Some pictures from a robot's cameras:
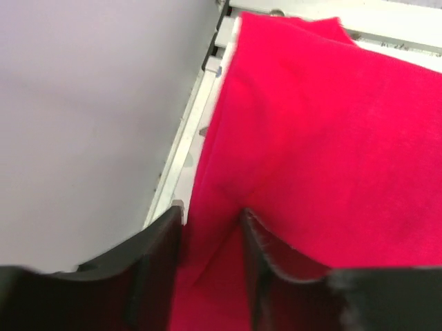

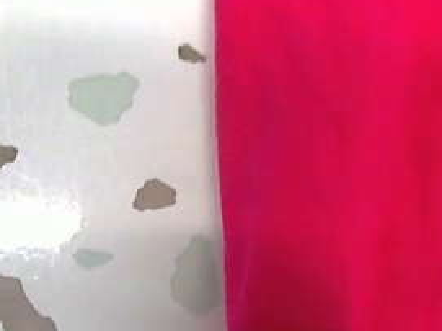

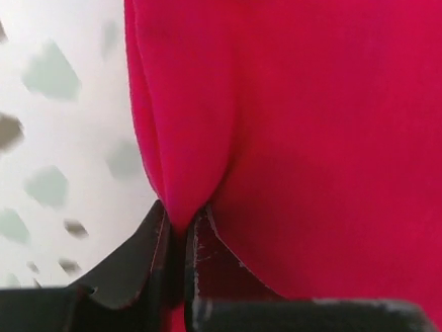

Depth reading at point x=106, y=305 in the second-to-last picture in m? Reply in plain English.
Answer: It's roughly 0.161 meters from the lens.
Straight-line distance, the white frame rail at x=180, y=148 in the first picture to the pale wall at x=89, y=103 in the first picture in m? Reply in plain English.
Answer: About 0.059 meters.
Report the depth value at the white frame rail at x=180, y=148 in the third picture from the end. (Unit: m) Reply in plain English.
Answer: Approximately 0.174 meters.
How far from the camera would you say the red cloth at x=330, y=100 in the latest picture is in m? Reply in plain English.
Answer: Roughly 0.125 meters from the viewpoint.
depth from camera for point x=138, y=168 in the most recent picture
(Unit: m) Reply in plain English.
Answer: Depth: 0.161 meters.
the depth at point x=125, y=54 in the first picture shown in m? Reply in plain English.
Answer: Maybe 0.144 meters.
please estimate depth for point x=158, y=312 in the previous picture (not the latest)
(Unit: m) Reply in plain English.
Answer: Close to 0.162 meters.
